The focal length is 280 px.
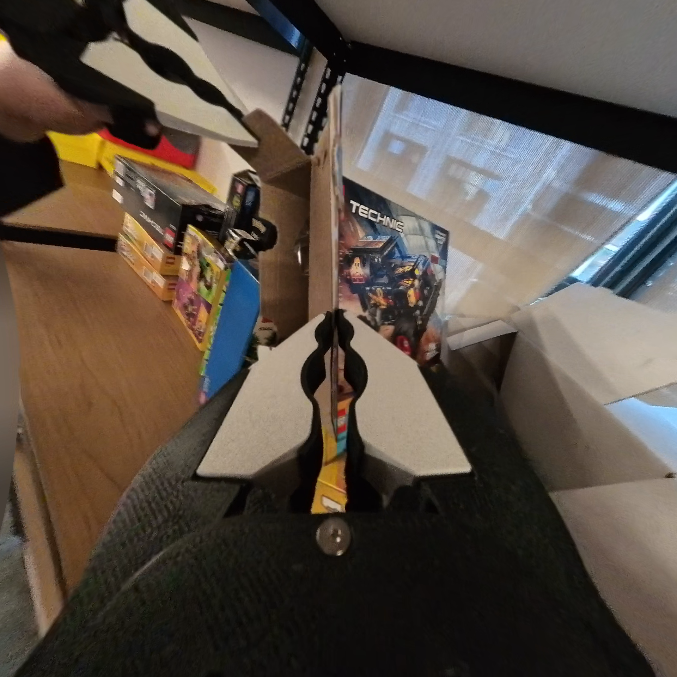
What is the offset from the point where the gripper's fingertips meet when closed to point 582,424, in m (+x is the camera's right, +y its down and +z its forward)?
(0.190, 0.079, 0.066)

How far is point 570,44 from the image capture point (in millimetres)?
357

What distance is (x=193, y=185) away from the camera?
0.63 m

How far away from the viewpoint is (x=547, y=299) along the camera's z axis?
0.46 meters

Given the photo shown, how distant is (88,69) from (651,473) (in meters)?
0.38

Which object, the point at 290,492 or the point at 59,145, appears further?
the point at 59,145

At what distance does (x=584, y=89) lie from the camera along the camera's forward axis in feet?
1.38

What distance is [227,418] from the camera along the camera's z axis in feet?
0.25

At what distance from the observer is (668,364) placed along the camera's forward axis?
0.22m

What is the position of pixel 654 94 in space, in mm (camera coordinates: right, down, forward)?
(408, -315, 366)

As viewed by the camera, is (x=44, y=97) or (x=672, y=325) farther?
(x=672, y=325)

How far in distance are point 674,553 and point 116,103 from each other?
0.36 metres

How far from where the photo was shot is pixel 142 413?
35.9cm

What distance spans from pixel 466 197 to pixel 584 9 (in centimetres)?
28.1

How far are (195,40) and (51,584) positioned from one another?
44.2 centimetres

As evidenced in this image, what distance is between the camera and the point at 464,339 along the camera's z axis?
19.13 inches

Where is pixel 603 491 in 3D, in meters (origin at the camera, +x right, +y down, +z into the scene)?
(0.137, 0.079, 0.147)

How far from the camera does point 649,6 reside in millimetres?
269

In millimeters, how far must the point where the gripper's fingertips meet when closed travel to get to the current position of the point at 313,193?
91

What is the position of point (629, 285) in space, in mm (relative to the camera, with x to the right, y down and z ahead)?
(498, -91, 486)

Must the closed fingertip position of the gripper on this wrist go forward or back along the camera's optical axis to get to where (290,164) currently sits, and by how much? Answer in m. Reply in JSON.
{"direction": "forward", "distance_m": 0.062}

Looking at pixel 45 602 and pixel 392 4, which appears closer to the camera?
pixel 45 602

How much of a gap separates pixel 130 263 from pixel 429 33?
701 mm

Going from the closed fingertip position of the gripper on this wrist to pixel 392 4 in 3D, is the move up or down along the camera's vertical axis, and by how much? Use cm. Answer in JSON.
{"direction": "up", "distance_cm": 52.9}

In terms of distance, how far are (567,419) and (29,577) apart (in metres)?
1.59

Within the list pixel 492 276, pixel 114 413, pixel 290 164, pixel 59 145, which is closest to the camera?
pixel 290 164

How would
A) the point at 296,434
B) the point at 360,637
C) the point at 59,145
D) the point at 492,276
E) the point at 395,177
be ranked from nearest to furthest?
the point at 360,637, the point at 296,434, the point at 492,276, the point at 395,177, the point at 59,145
